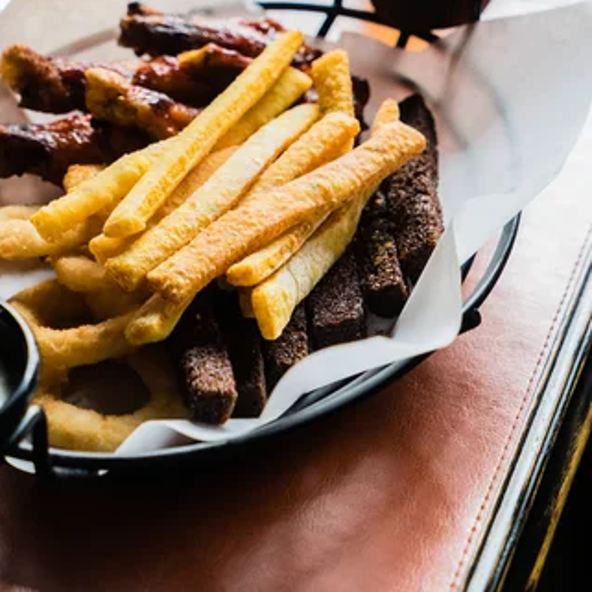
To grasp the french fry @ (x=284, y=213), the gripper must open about 12 millimetres.
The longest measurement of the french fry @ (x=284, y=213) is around 95 millimetres.
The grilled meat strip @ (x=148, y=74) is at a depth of 739 millimetres.
